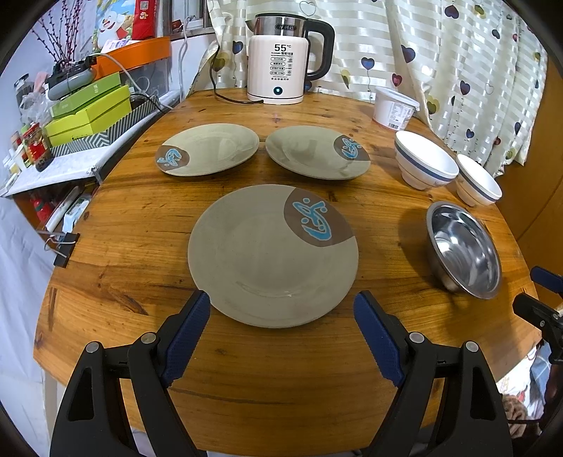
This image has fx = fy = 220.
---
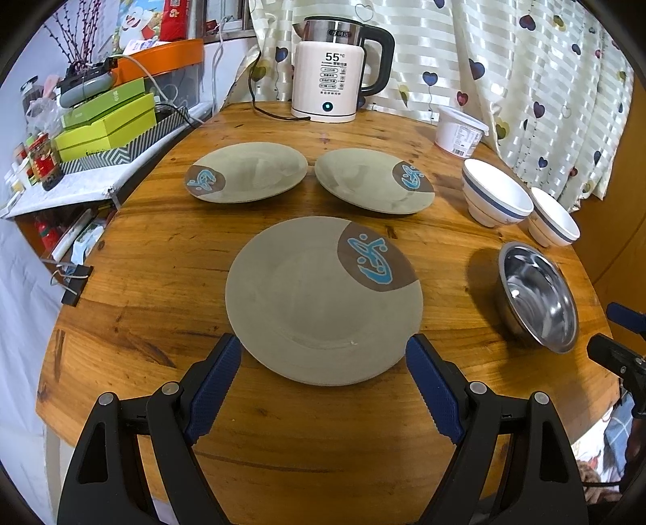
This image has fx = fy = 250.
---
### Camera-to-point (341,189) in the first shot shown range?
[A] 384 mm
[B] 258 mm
B

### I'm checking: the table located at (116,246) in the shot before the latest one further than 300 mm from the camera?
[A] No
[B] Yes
A

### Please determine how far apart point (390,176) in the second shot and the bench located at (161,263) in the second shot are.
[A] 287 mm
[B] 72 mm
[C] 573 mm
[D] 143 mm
A

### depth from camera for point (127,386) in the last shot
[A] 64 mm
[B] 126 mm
B

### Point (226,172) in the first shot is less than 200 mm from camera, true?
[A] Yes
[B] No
B

